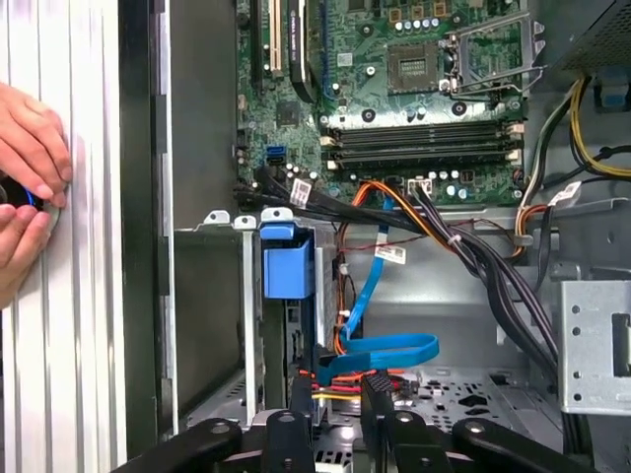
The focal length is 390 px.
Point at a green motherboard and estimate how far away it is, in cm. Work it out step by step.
Position in the image: (380, 118)
Opposite edges: (238, 102), (525, 102)
Size in pixels = 525 - 238 = 287 px
Physical size ≈ 24.5 cm
Distance from the camera = focal length * physical size / size in pixels = 390 * 24.5 / 287 = 33.3 cm
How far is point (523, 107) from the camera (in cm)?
31.7
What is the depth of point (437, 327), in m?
0.345
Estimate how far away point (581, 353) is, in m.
0.177
